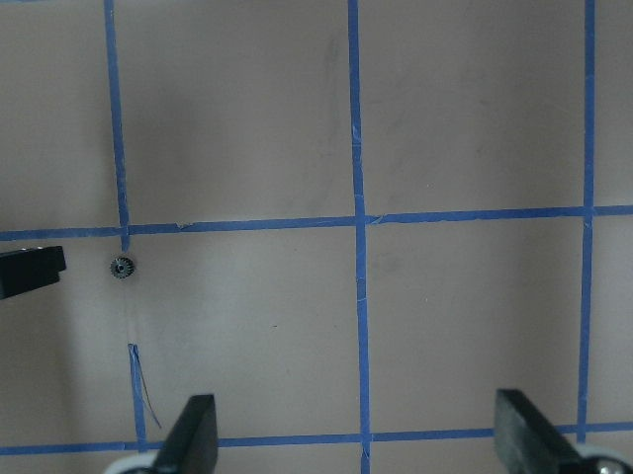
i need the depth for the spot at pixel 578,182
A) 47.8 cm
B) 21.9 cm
A
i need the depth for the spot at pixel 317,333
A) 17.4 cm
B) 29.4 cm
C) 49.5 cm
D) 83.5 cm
C
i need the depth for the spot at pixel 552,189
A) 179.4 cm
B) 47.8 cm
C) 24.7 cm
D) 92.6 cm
B
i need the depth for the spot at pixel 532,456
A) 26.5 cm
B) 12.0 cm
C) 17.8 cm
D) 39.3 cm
B
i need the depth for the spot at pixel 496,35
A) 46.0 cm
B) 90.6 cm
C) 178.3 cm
A
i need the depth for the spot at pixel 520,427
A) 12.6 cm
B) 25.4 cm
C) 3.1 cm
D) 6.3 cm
A
